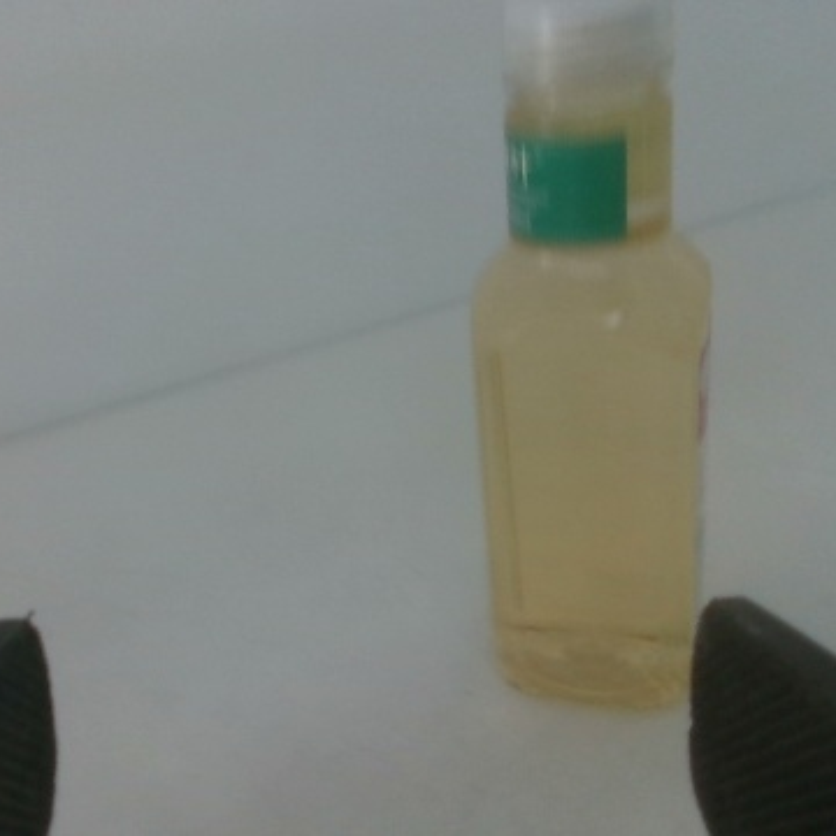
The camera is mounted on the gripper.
tool tip to the yellow bottle (metres)	0.168
